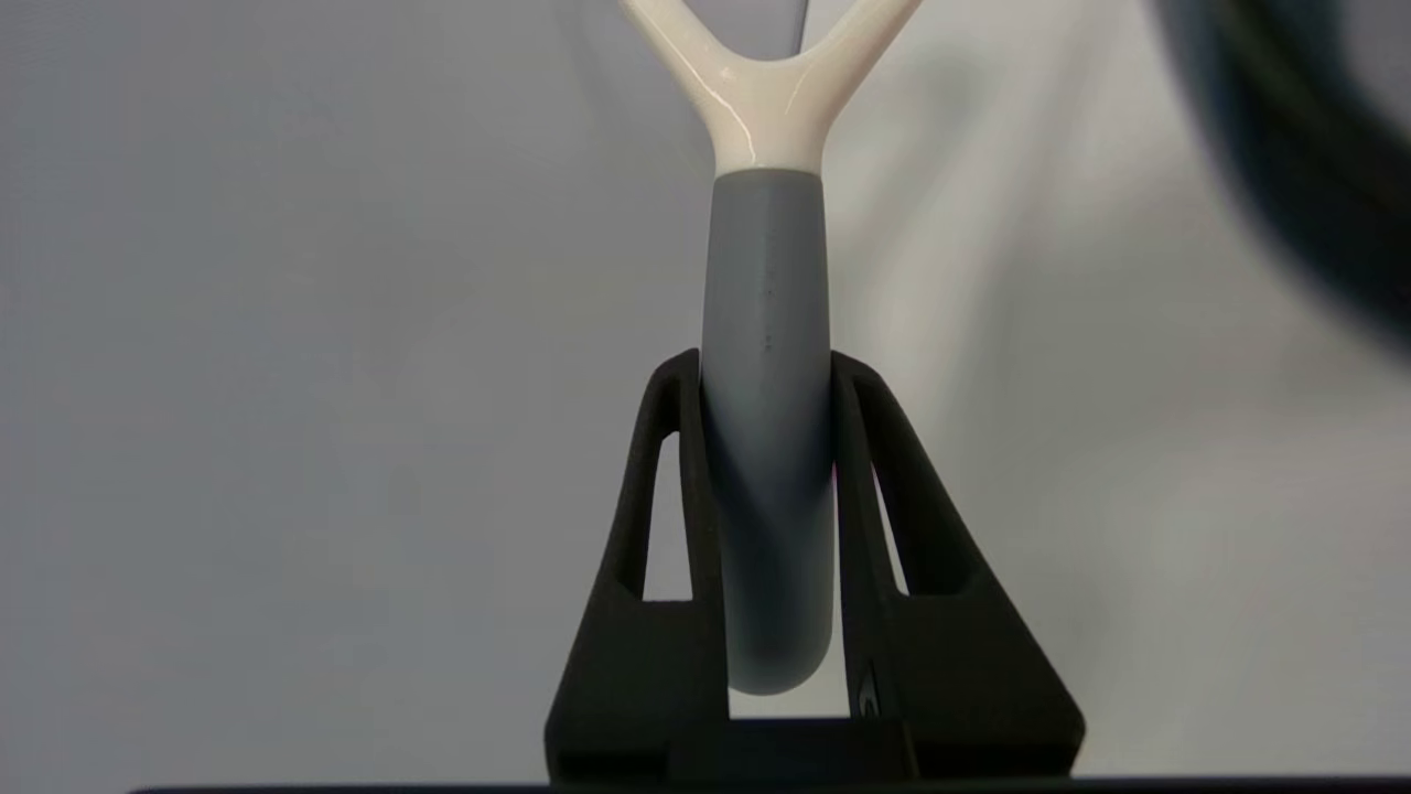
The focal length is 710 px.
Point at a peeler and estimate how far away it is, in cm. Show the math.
Pixel: (767, 266)
Opposite edges: (770, 61), (770, 694)
Span in the image = 694 - 61 = 633 px
Physical span ≈ 10.5 cm
Distance = focal length * physical span / span in the image = 710 * 10.5 / 633 = 11.8 cm
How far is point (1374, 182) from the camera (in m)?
0.13
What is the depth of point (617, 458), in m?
0.23
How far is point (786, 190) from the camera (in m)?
0.12
